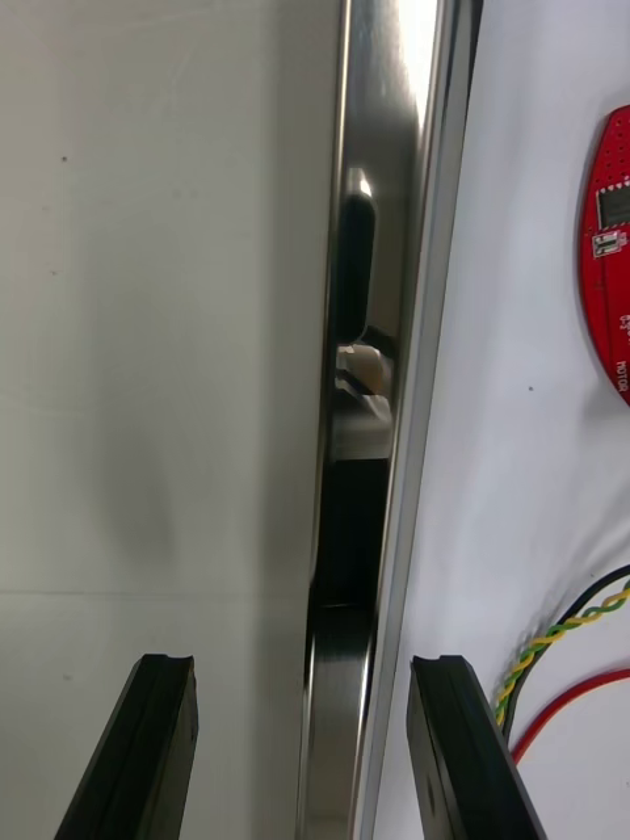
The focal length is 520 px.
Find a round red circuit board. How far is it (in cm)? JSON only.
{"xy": [604, 238], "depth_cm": 9.0}
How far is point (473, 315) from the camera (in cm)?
9.6
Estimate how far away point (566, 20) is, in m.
0.080
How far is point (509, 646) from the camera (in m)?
0.124
